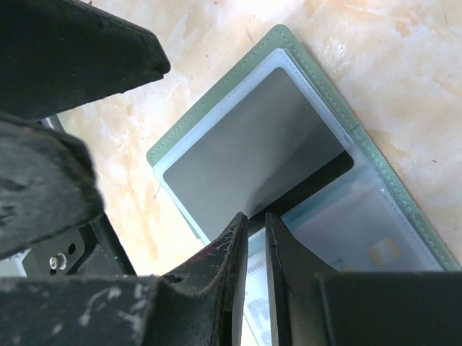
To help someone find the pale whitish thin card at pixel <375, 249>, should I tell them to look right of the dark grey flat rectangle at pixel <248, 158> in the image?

Yes.

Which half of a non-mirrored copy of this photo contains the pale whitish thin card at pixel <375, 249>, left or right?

Right.

